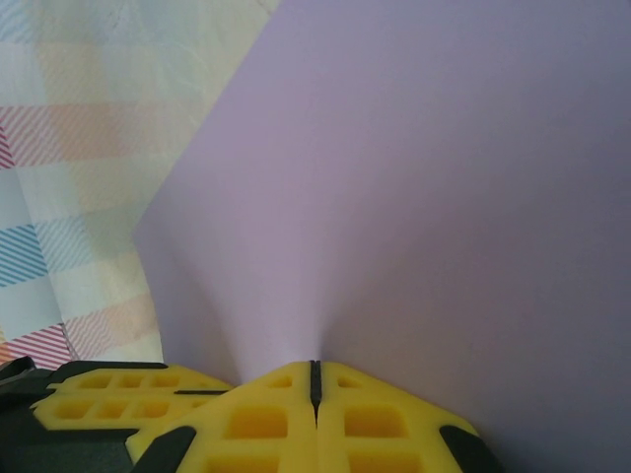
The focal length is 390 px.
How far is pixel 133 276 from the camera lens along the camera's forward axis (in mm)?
212

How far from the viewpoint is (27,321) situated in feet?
1.949

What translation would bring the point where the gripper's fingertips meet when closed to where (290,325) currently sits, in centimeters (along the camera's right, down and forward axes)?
(-0.7, -1.2, 1.1)

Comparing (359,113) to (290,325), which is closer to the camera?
(359,113)

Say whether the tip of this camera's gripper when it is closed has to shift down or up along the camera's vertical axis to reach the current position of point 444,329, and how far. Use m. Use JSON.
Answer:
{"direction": "up", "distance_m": 0.019}

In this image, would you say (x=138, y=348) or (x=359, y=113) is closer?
(x=359, y=113)

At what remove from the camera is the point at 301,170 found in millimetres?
84

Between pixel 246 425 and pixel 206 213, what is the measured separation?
0.070 meters

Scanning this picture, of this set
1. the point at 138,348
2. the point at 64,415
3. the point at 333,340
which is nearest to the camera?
the point at 333,340

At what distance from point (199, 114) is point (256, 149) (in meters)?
0.028

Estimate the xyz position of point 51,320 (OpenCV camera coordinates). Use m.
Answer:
(-0.409, 0.131, 0.606)

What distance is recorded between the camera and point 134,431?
114 mm

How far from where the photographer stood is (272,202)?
95 millimetres

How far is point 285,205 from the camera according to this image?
0.299 feet

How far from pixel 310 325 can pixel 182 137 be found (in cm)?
7.2

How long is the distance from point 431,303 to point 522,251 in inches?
0.74

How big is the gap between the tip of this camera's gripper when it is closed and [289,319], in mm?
18

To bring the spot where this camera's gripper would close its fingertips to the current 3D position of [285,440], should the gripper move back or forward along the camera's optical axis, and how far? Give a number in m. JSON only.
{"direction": "back", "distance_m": 0.033}

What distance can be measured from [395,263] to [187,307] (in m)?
0.113

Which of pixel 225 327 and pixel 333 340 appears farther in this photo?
pixel 225 327

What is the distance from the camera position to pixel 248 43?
85 millimetres

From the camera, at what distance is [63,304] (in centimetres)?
52.5

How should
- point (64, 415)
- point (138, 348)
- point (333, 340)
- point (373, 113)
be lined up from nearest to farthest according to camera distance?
point (373, 113) → point (333, 340) → point (64, 415) → point (138, 348)

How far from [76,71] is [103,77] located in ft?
0.139

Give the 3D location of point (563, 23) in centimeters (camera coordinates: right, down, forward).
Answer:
(2.9, -2.4, 4.3)

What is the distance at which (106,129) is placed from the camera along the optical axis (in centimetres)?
17.9

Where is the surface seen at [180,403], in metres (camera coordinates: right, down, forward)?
(-0.044, 0.056, 0.131)
